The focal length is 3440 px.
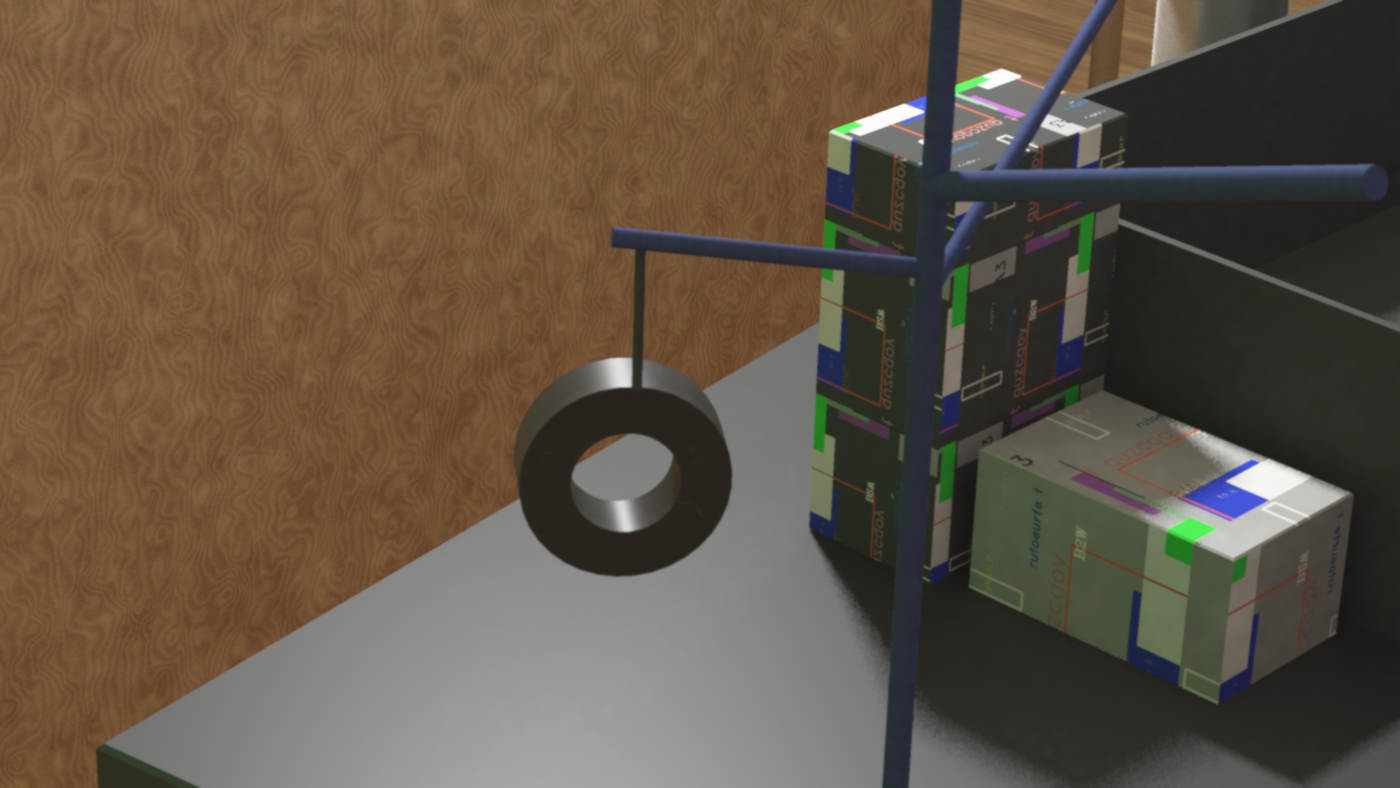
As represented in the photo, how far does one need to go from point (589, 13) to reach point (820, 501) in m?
0.468

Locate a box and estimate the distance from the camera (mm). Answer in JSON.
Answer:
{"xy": [1160, 544], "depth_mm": 1207}

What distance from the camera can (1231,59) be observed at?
147.6cm

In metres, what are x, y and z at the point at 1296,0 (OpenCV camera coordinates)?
(0.644, -0.425, 3.711)

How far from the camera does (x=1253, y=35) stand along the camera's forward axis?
4.863 feet

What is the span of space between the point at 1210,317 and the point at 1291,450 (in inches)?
2.26

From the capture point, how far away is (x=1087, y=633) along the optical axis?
124.5cm

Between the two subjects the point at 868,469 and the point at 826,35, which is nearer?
the point at 868,469

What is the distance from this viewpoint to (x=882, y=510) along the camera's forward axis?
1286 mm

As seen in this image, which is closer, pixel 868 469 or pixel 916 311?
pixel 916 311

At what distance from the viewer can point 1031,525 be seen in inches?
49.13

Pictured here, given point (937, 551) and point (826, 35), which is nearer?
point (937, 551)

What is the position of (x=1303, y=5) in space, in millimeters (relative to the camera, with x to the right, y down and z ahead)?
(649, -418, 3697)

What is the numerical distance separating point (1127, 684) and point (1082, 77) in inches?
90.97

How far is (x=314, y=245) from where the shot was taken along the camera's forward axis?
1.576 m

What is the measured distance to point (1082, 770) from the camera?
1170 millimetres

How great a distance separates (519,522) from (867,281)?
0.170 meters

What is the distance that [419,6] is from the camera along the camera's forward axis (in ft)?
5.217
